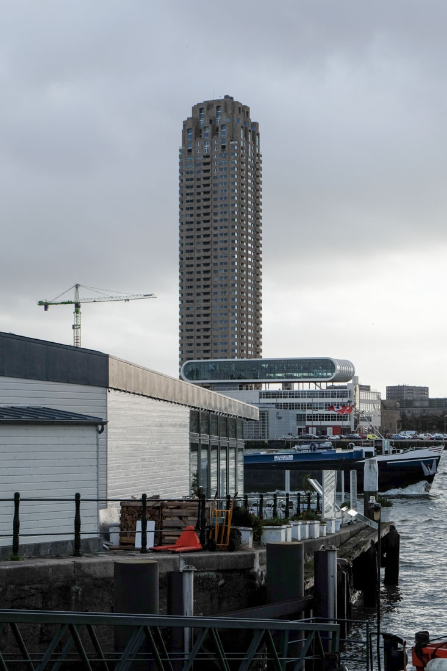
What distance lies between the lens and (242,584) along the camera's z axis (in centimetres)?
1611

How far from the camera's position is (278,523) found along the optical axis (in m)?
19.0

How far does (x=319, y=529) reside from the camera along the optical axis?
2286 centimetres

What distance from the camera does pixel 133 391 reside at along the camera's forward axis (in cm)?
2141

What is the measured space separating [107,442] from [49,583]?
5.86 metres

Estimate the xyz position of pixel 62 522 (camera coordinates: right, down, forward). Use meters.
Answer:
(-3.54, 4.11, 17.33)

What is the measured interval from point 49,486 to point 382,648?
408 inches

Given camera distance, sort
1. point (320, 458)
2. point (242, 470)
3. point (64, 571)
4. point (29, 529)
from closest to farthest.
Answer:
point (64, 571) < point (29, 529) < point (242, 470) < point (320, 458)

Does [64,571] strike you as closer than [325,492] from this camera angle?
Yes

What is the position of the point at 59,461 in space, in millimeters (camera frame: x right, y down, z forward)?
(-3642, 2796, 17516)

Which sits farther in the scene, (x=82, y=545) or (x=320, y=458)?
(x=320, y=458)

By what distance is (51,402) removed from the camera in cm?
1875

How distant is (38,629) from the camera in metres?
13.5

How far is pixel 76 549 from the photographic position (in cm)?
1520

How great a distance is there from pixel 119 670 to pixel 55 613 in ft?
4.31

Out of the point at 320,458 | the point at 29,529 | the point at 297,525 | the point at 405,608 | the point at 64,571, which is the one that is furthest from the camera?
the point at 320,458

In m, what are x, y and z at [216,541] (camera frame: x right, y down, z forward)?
(-0.14, 4.36, 16.70)

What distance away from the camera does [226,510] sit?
17547 mm

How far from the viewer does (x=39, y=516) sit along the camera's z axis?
1694 cm

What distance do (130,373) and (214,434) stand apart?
9.79m

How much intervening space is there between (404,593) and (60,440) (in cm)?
1618

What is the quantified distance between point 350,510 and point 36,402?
38.1ft

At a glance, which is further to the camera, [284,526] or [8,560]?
[284,526]
